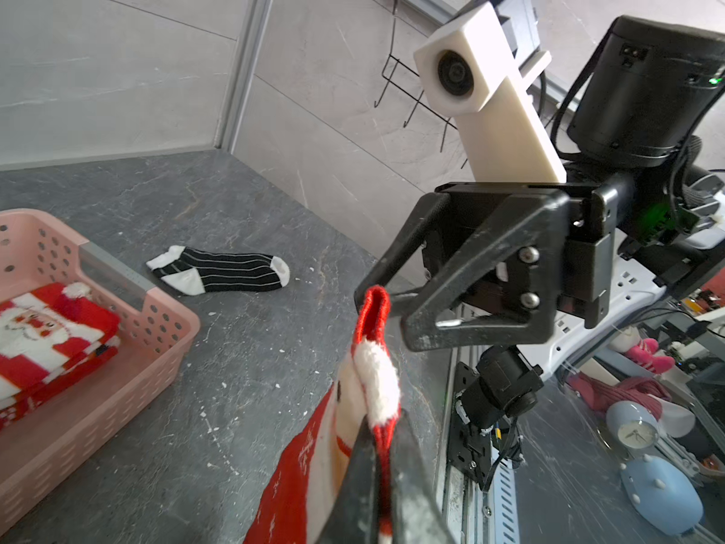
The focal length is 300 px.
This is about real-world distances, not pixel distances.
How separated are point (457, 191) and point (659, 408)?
794 millimetres

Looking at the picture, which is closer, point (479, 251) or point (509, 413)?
point (479, 251)

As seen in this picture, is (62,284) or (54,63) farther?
(54,63)

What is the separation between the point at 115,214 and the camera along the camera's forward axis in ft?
1.595

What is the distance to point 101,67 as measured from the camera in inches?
20.02

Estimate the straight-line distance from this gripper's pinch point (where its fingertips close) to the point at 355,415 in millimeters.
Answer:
13

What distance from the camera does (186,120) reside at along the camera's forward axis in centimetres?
69.0

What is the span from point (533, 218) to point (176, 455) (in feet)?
1.180

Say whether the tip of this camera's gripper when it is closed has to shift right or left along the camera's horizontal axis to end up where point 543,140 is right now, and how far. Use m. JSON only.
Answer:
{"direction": "right", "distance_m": 0.072}

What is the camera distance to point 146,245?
47.1 centimetres

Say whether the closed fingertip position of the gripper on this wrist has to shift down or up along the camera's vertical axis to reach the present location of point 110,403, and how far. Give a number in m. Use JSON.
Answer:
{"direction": "down", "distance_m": 0.044}

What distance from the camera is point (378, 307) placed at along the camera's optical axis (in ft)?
0.360

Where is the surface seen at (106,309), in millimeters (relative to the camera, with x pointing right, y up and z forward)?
(-257, -35, 332)

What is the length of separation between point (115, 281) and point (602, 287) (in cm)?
40.6

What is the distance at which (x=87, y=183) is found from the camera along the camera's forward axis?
1.664 ft

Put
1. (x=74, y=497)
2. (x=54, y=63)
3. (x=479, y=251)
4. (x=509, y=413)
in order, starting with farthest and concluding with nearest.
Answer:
(x=54, y=63) → (x=509, y=413) → (x=74, y=497) → (x=479, y=251)

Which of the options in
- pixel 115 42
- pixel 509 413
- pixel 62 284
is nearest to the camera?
pixel 62 284

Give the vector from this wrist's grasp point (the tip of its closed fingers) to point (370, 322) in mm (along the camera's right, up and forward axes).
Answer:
(-5, 30, 11)

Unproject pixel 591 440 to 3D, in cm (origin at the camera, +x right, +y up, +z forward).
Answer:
(47.9, -32.9, 61.1)

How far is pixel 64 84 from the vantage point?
482mm

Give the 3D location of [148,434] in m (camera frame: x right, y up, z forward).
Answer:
(-0.201, -0.144, 0.311)

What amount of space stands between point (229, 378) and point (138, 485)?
0.386 feet

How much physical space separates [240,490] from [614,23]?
0.428 meters

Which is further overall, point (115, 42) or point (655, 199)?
point (115, 42)

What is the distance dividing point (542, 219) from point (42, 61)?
0.666 meters

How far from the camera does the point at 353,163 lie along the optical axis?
2.431ft

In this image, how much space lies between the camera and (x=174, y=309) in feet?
1.045
